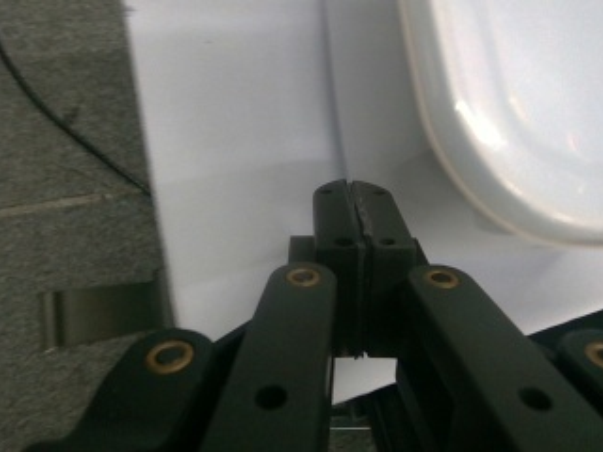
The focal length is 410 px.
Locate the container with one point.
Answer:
[581, 104]

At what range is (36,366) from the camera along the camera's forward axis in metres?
0.766

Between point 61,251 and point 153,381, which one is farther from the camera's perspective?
point 61,251

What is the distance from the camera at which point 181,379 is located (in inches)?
2.19

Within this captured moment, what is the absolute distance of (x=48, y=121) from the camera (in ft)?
2.722

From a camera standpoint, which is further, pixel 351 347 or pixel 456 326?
pixel 351 347

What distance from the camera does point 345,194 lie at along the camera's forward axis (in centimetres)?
10.6

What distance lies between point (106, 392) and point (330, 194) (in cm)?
6.9

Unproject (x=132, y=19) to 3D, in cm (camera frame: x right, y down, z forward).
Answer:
(-5.5, -6.8, 13.7)

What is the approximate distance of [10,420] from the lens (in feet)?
2.447

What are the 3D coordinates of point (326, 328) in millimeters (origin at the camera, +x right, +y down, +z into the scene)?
(4, 16, 63)

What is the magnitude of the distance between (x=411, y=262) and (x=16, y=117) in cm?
96.2

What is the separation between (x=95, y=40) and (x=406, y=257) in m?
0.976

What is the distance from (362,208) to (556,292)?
4.08 inches

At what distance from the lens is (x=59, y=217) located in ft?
2.651

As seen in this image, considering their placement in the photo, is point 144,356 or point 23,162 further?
point 23,162

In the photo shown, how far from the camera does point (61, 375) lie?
2.523ft

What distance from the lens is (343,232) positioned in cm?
8.7
